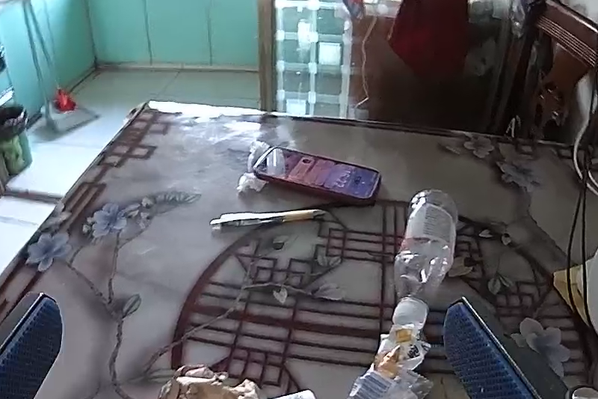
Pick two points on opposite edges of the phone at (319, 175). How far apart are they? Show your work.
Actual size ≈ 17.1 cm
Edge pixels: (258, 160), (377, 190)
Size in pixels = sqrt((377 - 258)^2 + (190 - 160)^2) = 123 px
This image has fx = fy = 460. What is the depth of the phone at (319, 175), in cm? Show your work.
Depth = focal length * actual size / size in pixels = 460 * 17.1 / 123 = 64.0 cm
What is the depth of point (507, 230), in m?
0.527
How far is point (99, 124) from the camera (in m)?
2.388
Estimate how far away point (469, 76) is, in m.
1.164
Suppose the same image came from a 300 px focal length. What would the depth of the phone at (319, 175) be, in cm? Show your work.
Depth = focal length * actual size / size in pixels = 300 * 17.1 / 123 = 41.7 cm
